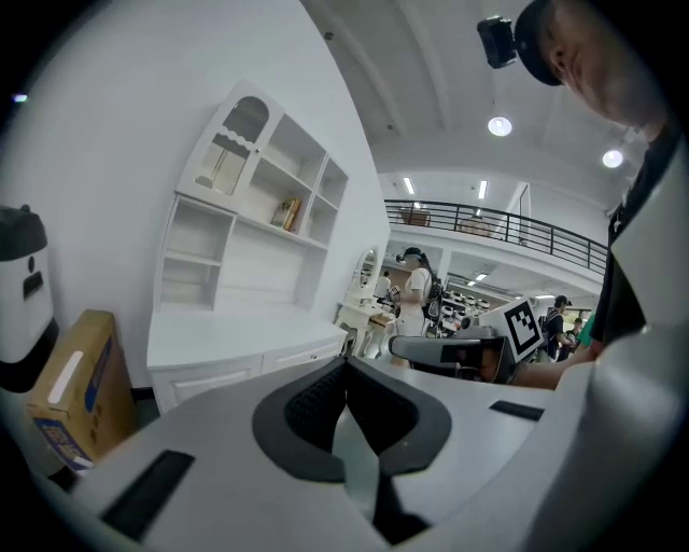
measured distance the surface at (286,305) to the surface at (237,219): 0.73 m
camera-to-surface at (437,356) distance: 0.16 m
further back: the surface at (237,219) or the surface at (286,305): The surface at (286,305)
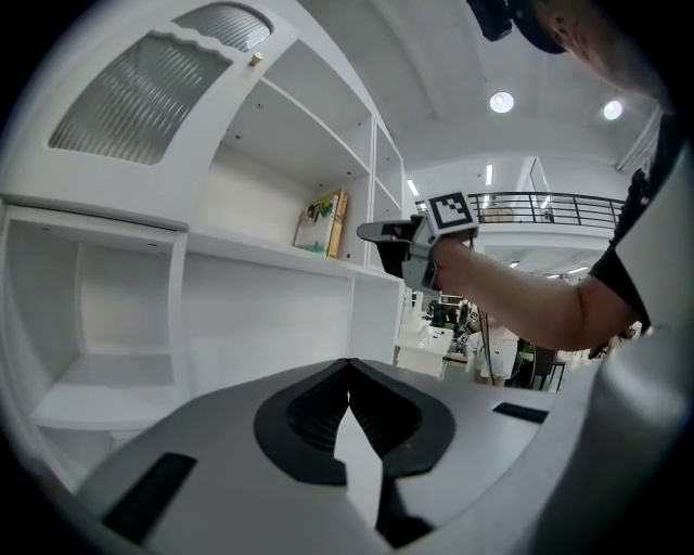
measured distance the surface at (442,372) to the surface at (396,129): 5.38 m
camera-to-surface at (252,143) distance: 0.34 m
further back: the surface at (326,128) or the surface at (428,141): The surface at (428,141)
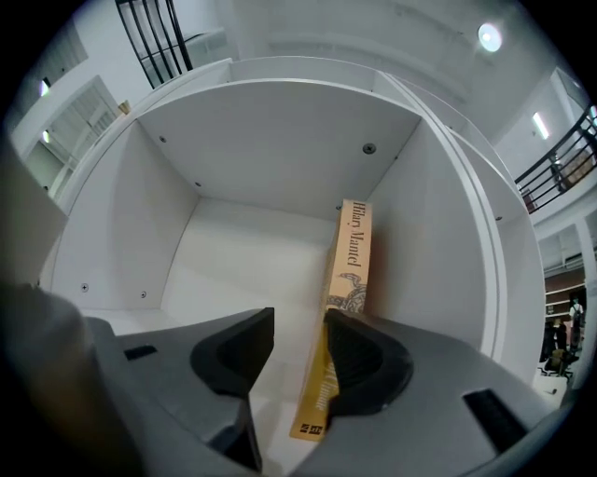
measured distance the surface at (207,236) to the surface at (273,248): 0.16 m
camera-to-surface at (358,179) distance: 0.18 m
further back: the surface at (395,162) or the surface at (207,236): The surface at (207,236)
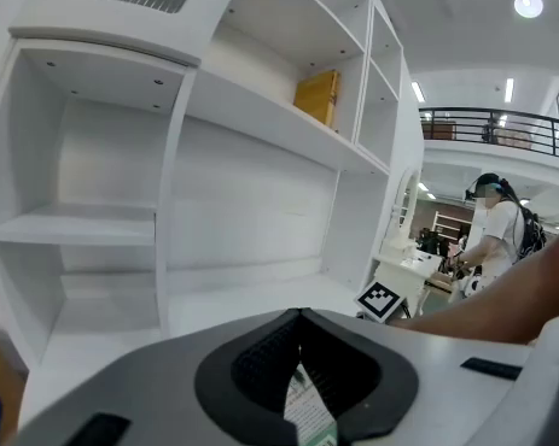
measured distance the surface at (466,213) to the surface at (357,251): 6.02 m
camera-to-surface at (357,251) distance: 0.74 m
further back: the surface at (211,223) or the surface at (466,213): The surface at (466,213)
